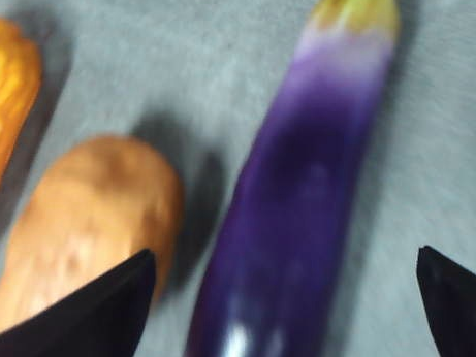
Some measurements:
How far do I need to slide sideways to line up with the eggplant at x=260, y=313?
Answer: I'd say 0.9 centimetres left.
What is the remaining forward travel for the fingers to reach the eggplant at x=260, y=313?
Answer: Approximately 1.5 centimetres.
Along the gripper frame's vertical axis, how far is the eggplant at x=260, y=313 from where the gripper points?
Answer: 2.9 centimetres down relative to the gripper axis.
